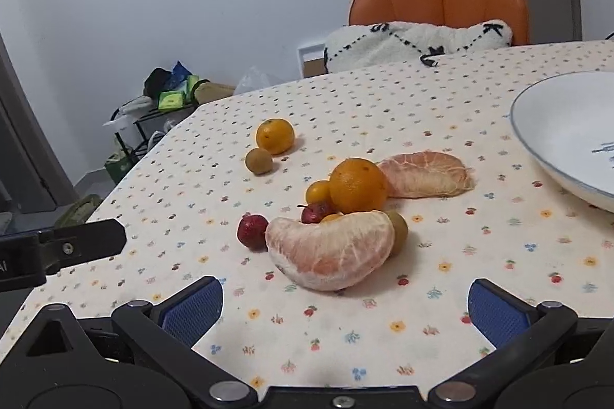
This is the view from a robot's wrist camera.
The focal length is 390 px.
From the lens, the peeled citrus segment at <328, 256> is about 0.205 m away.
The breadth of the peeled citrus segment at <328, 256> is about 0.038 m.
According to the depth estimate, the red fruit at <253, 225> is 0.255 m from the camera.
